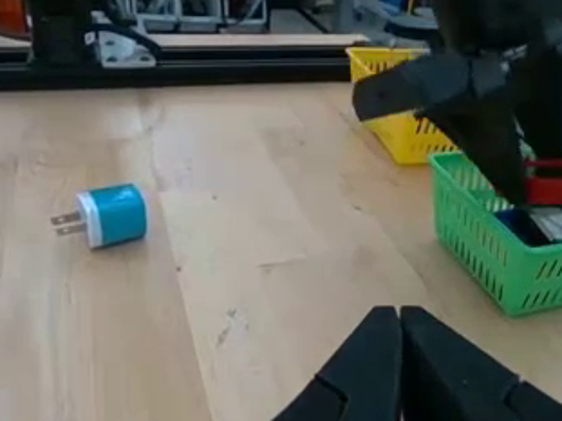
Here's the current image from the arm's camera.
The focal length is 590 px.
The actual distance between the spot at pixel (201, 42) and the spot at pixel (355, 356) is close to 65 cm.
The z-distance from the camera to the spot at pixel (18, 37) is 65 cm.
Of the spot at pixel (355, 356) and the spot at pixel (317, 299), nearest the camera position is the spot at pixel (355, 356).
